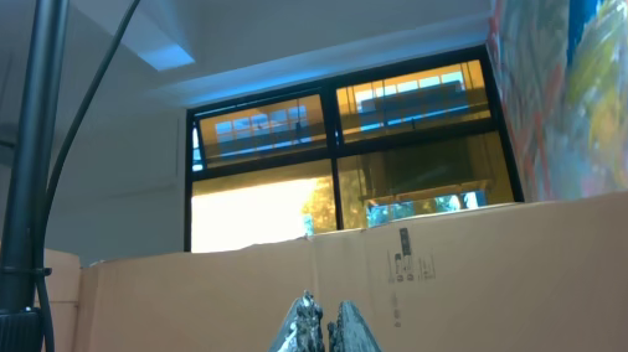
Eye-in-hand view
**Question:** What's the range from the camera to the surface at (384, 242)?
1) 0.5 metres 2) 1.0 metres 3) 1.9 metres
**Answer:** 2) 1.0 metres

**Question:** What's the range from the camera to the surface at (533, 16)?
1) 6.3 metres 2) 1.8 metres 3) 3.4 metres 4) 11.7 metres
**Answer:** 2) 1.8 metres

**Question:** What's the range from the camera to the surface at (552, 20)?
1) 7.1 metres 2) 4.3 metres 3) 2.6 metres 4) 1.6 metres
**Answer:** 4) 1.6 metres

